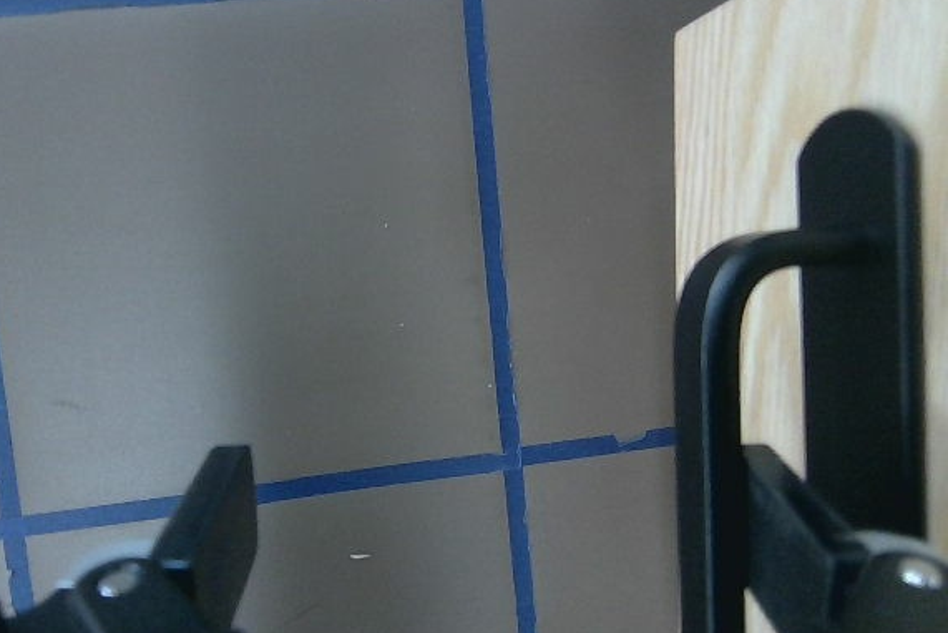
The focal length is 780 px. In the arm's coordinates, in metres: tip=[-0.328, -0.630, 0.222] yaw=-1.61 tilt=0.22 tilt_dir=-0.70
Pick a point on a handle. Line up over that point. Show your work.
Handle: at (708, 432)
Going straight down, the gripper lands at: (404, 344)
Gap right in the picture ≈ 0.034 m
Gap up in the picture ≈ 0.011 m (as if seen from straight overhead; perspective puts the point's pixel below the landing spot)
Picture right, in the arm's axes = (cos(yaw), sin(yaw)) = (cos(-1.61), sin(-1.61)) = (-0.039, -0.999)
Picture up, in the arm's axes = (-sin(yaw), cos(yaw)) = (0.999, -0.039)
Move = gap right × picture right + gap up × picture up = 0.034 × (-0.039, -0.999) + 0.011 × (0.999, -0.039) = (0.010, -0.034) m
Target = tip + move = (-0.328, -0.630) + (0.010, -0.034) = (-0.318, -0.664) m
Distance to move = √(0.010² + (-0.034)²) = 0.035 m
Lined up before the move (within 0.02 m)? 0.035 ≥ 0.02, so no
